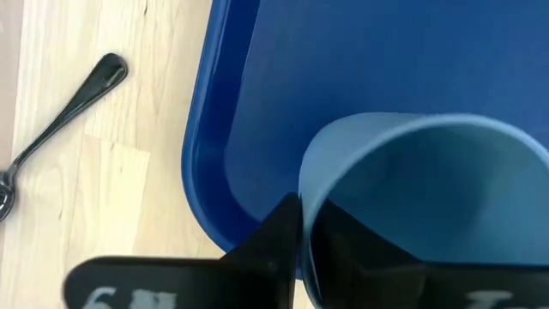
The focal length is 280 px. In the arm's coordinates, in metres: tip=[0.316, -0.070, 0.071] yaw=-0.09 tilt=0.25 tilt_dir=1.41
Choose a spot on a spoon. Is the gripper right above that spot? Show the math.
Spoon: pixel (109, 72)
Spot straight below the gripper: (290, 174)
Gap right in the image ≈ -0.116 m
Gap up in the image ≈ 0.068 m
Image right, in the arm's axes = (cos(yaw), sin(yaw)) = (cos(-0.09), sin(-0.09)) = (0.996, -0.090)
Image up, in the arm's axes = (-sin(yaw), cos(yaw)) = (0.090, 0.996)
Move = gap right · image right + gap up · image up = -0.116 · (0.996, -0.090) + 0.068 · (0.090, 0.996) = (-0.109, 0.078) m
Goal = tip + move = (0.316, -0.070) + (-0.109, 0.078) = (0.207, 0.008) m
Distance to move = √((-0.109)² + 0.078²) = 0.134 m
Lined up (within 0.02 m)? 0.134 ≥ 0.02, so no
